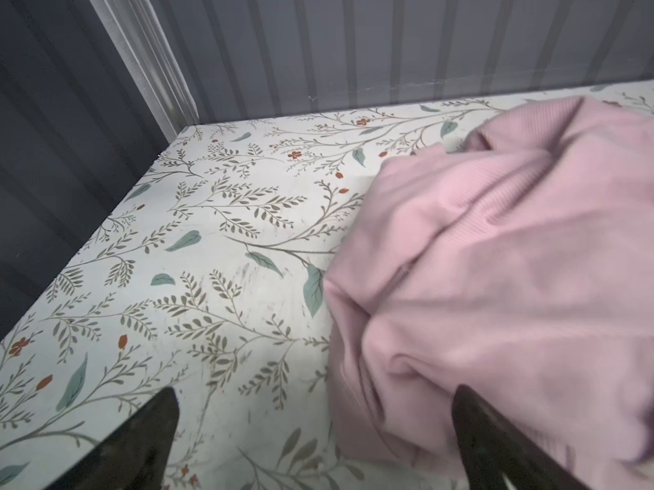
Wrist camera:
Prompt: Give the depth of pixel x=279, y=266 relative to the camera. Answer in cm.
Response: 20.8

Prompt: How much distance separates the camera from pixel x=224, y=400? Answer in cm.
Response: 15.2

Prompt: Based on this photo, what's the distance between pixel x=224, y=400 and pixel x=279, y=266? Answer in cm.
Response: 8.9

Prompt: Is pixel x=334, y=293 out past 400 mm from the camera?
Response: No

